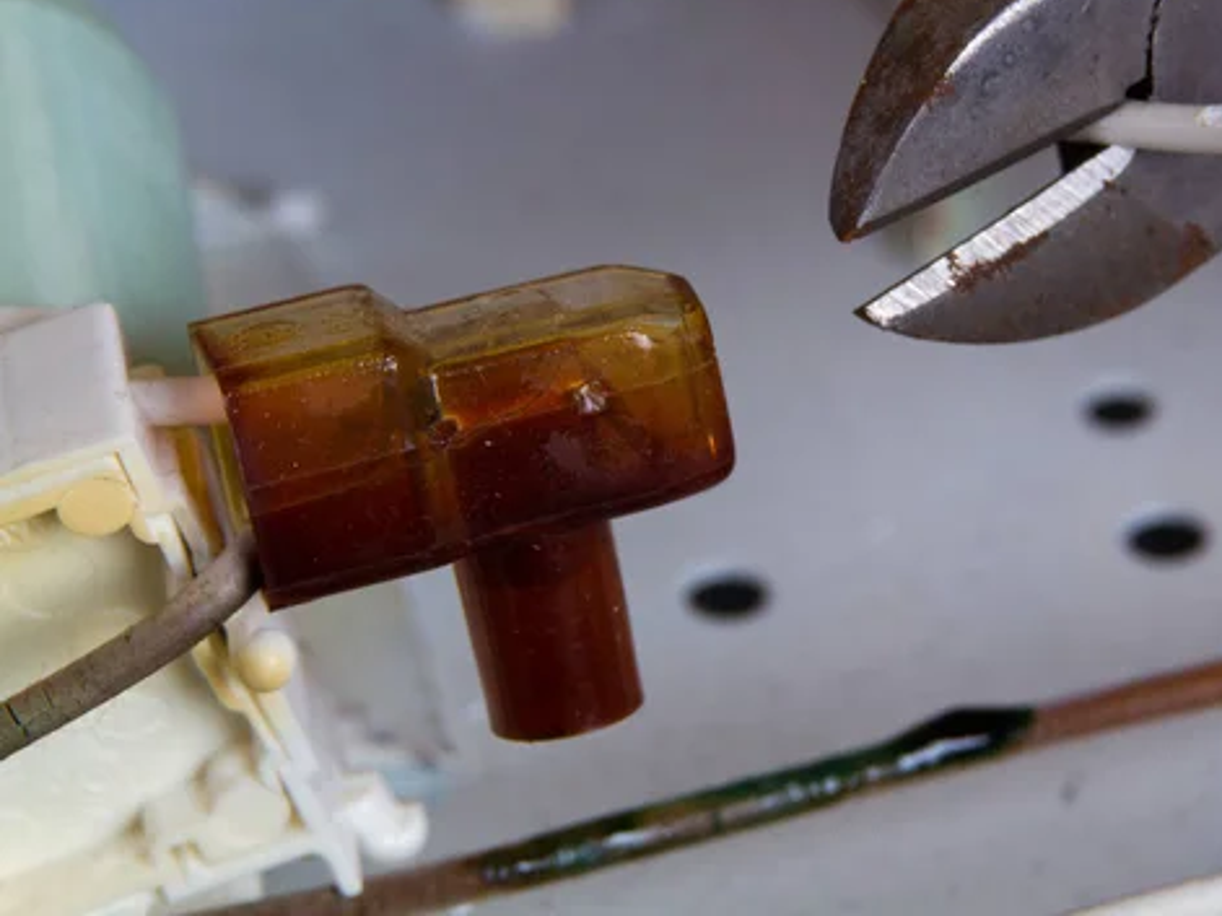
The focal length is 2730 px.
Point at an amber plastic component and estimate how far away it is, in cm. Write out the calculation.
Location: (476, 460)
Endpoints: (201, 361), (709, 486)
Apparent size = √((709 - 201)² + (486 - 361)²) = 523 px
Real size ≈ 2.6 cm
Depth = focal length · real size / apparent size = 2730 · 2.6 / 523 = 13.6 cm
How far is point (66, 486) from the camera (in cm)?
13.2
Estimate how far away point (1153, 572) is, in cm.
18.5
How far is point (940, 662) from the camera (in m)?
0.178
